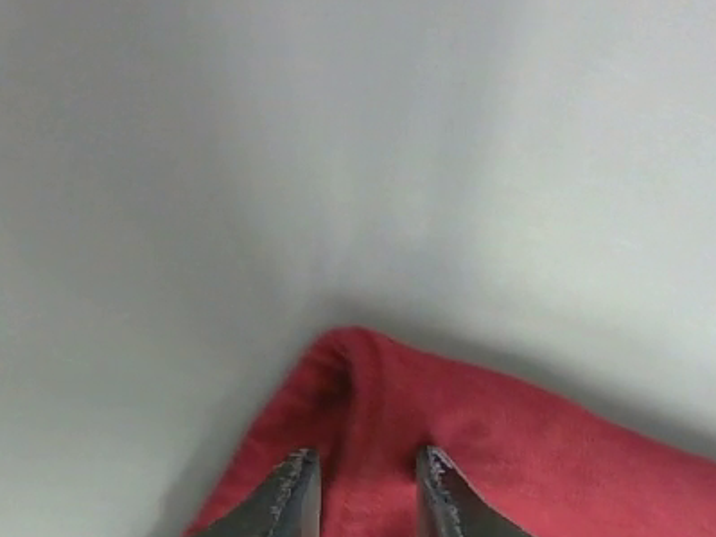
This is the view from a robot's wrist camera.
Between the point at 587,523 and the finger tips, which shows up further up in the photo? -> the finger tips
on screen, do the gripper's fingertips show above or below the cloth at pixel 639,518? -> above
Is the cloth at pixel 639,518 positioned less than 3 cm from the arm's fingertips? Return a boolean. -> false
